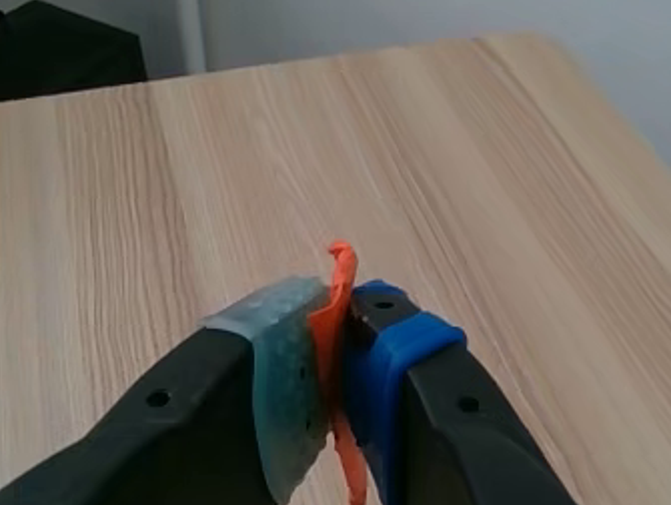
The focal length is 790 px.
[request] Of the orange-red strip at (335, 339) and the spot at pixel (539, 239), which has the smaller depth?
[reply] the orange-red strip at (335, 339)
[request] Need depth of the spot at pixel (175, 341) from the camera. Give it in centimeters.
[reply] 51.0cm
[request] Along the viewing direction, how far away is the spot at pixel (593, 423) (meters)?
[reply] 0.462m
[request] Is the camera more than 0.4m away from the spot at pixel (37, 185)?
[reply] yes
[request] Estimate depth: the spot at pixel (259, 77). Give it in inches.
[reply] 28.0in
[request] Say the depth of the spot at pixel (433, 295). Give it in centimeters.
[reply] 53.5cm
